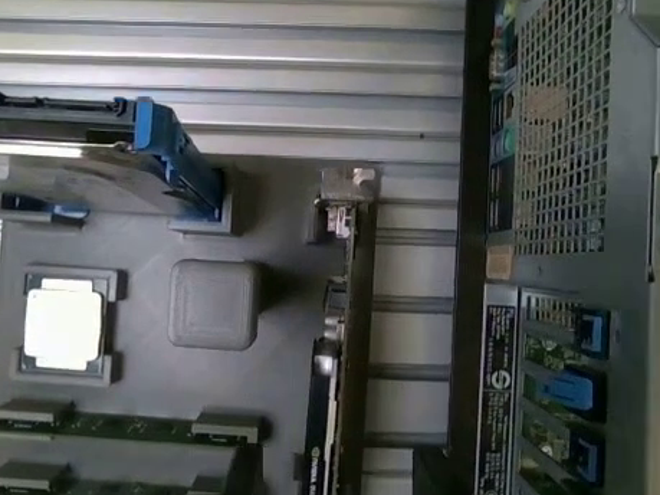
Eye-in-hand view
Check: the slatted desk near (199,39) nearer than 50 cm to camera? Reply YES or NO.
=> YES
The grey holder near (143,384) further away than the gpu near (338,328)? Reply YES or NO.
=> YES
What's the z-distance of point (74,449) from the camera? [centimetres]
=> Depth: 31.1 cm.
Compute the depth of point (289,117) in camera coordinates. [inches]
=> It's about 13.1 in away.
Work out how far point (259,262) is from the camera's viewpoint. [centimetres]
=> 32.4 cm or so.
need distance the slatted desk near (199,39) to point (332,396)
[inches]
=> 8.7 in or so.
